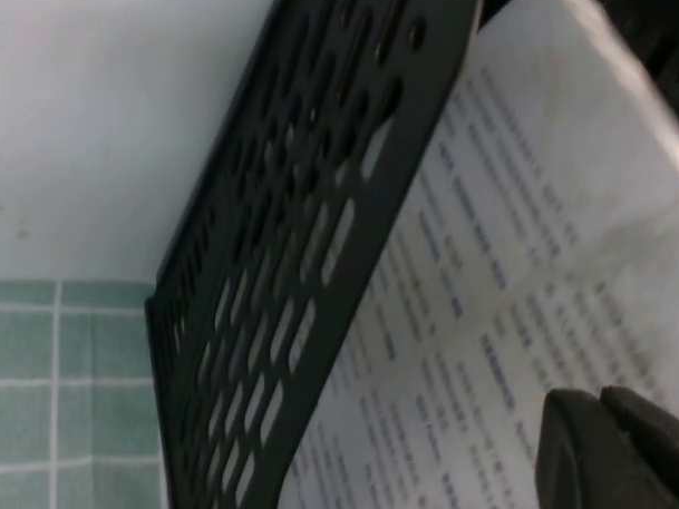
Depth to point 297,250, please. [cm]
about 22.0 cm
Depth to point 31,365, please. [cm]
about 34.1 cm
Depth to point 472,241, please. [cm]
about 22.3 cm
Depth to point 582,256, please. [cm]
about 19.1 cm
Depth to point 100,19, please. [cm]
about 24.2 cm
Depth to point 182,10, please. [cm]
about 24.7 cm
